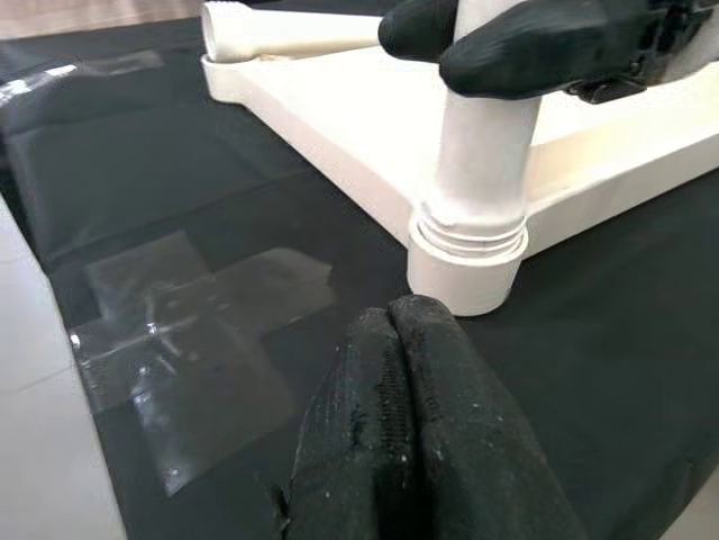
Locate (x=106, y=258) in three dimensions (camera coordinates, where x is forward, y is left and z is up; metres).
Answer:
(0.231, 0.130, 0.005)

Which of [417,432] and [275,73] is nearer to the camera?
[417,432]

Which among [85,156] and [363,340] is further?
[85,156]

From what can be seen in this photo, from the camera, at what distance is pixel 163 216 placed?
259mm

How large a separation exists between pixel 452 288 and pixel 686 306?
0.114 meters

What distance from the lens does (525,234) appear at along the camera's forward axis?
7.32 inches

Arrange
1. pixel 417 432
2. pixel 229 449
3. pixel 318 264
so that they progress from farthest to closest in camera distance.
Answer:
pixel 318 264
pixel 229 449
pixel 417 432

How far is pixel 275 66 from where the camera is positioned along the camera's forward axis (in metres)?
0.376

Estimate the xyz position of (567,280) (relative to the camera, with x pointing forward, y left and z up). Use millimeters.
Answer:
(216, -98, -6)

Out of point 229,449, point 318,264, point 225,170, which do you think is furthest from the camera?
point 225,170

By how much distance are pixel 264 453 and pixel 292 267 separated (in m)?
0.096

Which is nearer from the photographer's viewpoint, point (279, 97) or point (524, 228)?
point (524, 228)

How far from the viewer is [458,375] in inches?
2.64

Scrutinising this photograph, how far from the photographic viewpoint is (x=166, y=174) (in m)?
0.294

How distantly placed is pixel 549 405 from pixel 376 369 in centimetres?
12.4

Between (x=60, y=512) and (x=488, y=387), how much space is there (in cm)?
14.1

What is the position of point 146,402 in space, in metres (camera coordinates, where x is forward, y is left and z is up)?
(0.165, 0.078, -0.048)

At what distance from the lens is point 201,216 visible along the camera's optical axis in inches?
10.18

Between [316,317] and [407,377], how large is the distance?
13.0cm

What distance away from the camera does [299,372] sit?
17.5 cm

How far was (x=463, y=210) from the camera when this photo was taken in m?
0.169

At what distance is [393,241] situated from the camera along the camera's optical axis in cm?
23.8

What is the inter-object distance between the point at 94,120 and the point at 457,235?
323mm
